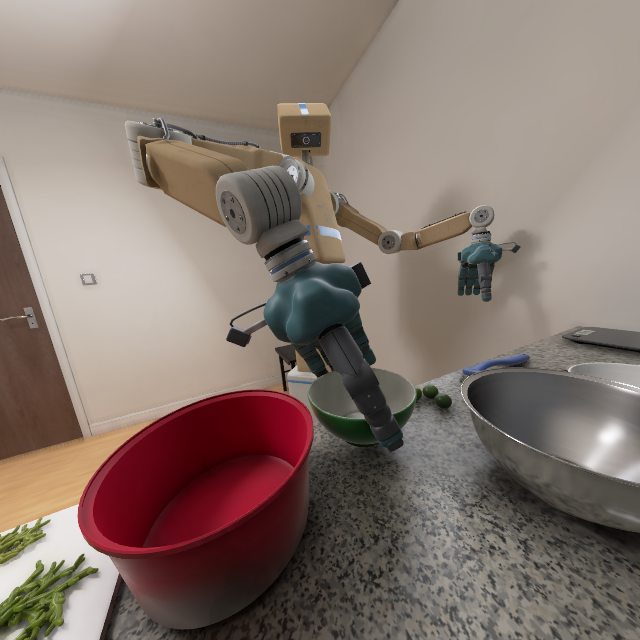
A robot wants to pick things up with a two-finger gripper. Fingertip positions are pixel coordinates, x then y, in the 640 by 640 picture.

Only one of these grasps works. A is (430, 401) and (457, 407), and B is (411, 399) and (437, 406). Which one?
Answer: A

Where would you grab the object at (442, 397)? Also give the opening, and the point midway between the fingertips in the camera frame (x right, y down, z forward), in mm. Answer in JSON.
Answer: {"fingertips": [[427, 403], [458, 408]], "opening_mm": 49, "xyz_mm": [217, 151, 409]}

